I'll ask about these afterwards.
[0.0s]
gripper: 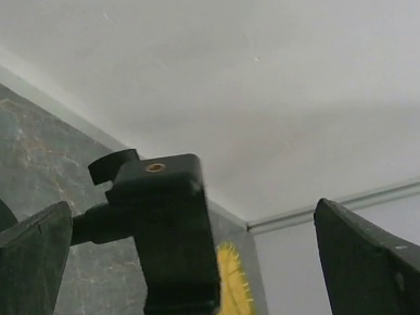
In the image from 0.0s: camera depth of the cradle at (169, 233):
0.184 meters
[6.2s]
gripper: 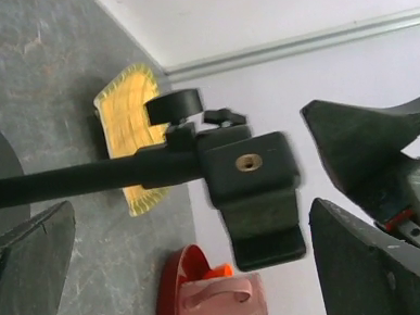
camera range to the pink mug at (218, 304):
0.566 meters
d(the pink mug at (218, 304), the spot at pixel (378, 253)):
0.500 meters
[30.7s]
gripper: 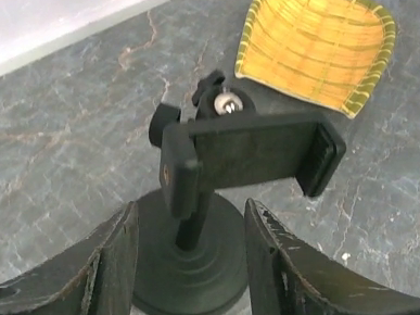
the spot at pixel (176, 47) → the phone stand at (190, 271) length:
0.270 meters
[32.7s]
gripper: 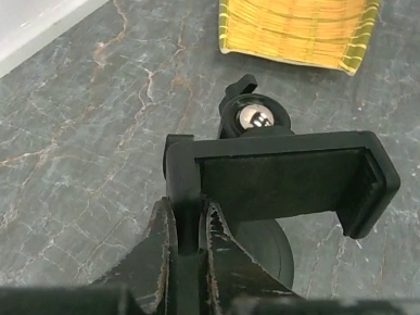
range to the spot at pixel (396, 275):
0.316 meters
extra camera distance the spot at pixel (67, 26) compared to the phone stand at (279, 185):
0.285 meters
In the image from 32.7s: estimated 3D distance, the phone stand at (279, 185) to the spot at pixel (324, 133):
0.025 meters
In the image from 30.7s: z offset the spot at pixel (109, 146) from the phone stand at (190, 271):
0.077 meters
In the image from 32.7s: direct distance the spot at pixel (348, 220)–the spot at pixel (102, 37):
0.349 meters
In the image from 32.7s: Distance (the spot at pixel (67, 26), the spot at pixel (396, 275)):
0.387 meters
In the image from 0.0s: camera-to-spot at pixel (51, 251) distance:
0.128 meters
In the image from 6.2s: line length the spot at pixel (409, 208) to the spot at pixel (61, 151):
0.280 meters
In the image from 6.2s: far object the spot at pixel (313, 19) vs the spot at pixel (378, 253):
the spot at pixel (313, 19)
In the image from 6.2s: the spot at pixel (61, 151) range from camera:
0.373 meters
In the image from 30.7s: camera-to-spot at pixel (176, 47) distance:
0.482 meters
